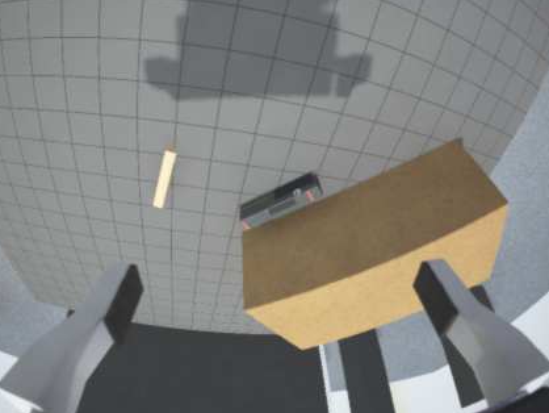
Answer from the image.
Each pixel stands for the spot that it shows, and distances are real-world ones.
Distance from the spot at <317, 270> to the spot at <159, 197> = 5.8 in
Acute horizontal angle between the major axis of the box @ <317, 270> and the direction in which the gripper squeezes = 28 degrees
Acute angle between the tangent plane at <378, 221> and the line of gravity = 0 degrees
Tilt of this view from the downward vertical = 45 degrees
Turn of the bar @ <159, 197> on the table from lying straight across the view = 66 degrees
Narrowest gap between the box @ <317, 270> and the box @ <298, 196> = 0.8 in
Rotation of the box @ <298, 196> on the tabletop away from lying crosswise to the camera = 28 degrees
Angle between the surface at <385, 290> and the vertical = 90 degrees
